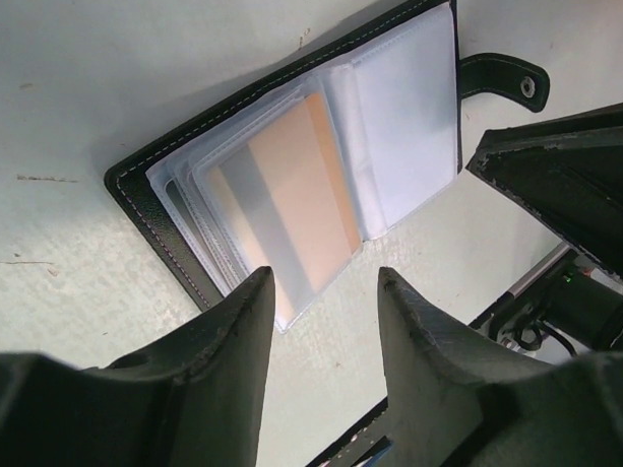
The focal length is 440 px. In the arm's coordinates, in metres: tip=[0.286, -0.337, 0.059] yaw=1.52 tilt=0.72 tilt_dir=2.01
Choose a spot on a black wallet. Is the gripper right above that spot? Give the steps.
Black wallet: at (290, 175)
Spot straight below the gripper: (271, 232)
Error right in the picture ≈ 0.010 m
Error up in the picture ≈ 0.023 m
Picture right, in the arm's axes = (cos(yaw), sin(yaw)) = (cos(1.52), sin(1.52)) = (0.051, 0.999)
Picture up, in the arm's axes = (-sin(yaw), cos(yaw)) = (-0.999, 0.051)
Move = error right * picture right + error up * picture up = 0.010 * (0.051, 0.999) + 0.023 * (-0.999, 0.051) = (-0.022, 0.011) m
New position = tip + move = (0.286, -0.337) + (-0.022, 0.011) = (0.264, -0.326) m
Length of the move = sqrt((-0.022)^2 + 0.011^2) = 0.025 m
Lined up (within 0.02 m)? 0.025 >= 0.02, so no
